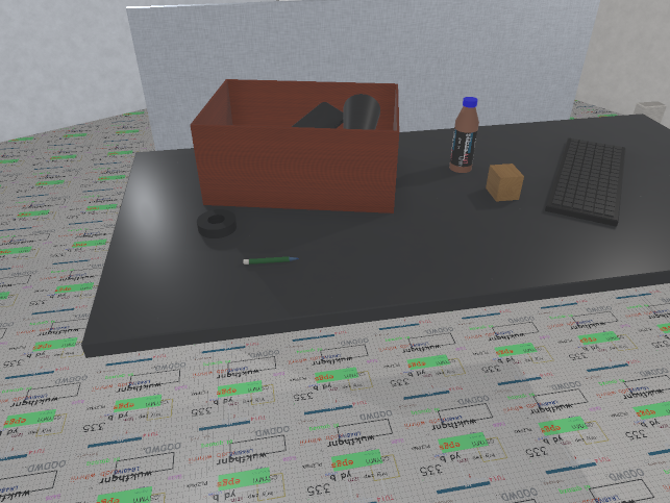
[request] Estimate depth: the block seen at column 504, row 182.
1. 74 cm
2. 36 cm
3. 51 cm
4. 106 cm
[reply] 4
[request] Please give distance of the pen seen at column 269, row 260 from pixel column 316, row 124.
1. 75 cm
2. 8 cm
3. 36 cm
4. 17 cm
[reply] 3
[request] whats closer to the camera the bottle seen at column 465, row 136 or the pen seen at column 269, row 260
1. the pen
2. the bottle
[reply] 1
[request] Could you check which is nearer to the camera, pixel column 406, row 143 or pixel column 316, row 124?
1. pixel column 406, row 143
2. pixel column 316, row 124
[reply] 2
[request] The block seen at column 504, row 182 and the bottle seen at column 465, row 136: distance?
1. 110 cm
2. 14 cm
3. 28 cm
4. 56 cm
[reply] 2
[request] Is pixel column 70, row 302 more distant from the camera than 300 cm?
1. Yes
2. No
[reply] 2
